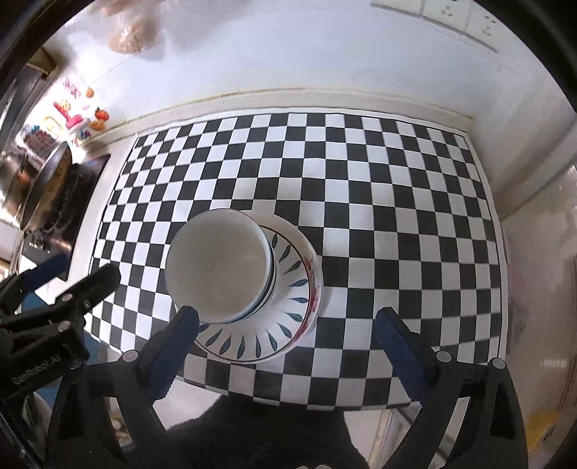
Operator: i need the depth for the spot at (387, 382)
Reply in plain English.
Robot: The camera is 22.2 centimeters from the spot at (387, 382).
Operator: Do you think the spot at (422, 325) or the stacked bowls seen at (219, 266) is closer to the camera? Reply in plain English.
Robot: Closer: the stacked bowls seen at (219, 266)
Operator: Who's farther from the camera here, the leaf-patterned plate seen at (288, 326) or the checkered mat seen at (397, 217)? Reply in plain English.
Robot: That's the checkered mat.
